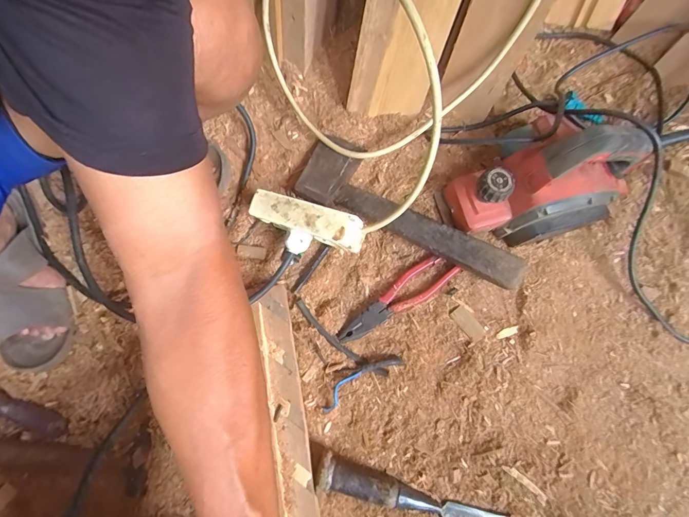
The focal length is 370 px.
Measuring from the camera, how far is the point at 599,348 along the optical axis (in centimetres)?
50.0

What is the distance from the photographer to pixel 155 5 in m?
0.183

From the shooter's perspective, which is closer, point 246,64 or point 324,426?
point 246,64

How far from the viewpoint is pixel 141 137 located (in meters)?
0.192

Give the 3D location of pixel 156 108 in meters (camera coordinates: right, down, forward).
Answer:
(-0.101, -0.081, 0.197)

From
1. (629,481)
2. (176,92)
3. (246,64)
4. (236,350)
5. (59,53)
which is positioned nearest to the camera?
(59,53)

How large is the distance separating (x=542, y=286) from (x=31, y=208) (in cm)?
76.0

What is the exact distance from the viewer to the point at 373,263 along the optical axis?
20.98 inches

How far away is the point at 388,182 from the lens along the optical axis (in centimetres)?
55.5

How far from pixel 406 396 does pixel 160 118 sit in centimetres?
43.2

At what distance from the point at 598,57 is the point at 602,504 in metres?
0.680

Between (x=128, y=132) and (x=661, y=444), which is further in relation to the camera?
(x=661, y=444)

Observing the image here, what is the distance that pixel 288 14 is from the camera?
0.500m

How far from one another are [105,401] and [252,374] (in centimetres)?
37.0

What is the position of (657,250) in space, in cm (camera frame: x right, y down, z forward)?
(46.0, -1.2, 53.7)

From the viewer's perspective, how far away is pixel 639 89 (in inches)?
24.02

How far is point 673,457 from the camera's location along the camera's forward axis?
46.9 centimetres

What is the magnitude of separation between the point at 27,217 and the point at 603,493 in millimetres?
877

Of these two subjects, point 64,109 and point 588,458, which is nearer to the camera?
point 64,109

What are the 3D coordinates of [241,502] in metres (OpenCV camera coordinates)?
(-0.065, 0.154, 0.231)

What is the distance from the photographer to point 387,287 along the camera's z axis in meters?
0.517

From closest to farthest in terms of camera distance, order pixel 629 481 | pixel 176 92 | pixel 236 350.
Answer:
pixel 176 92, pixel 236 350, pixel 629 481

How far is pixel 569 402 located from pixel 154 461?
55.4cm
